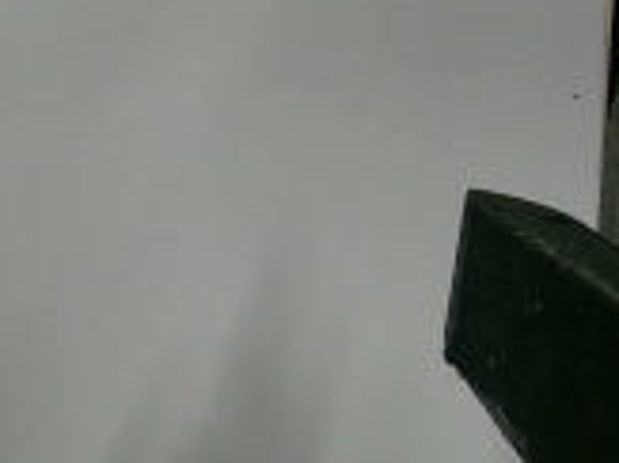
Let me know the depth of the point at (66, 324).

156 mm

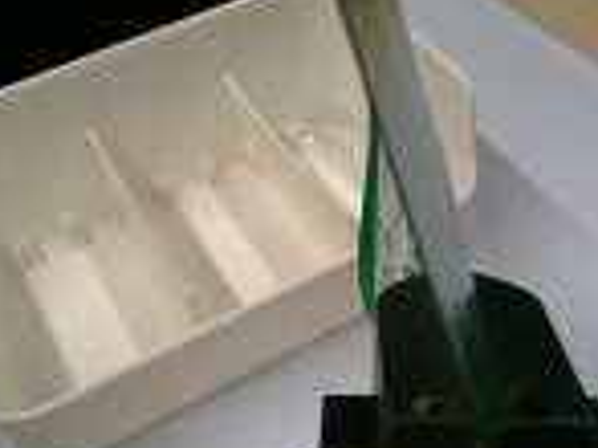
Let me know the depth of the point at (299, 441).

355 mm

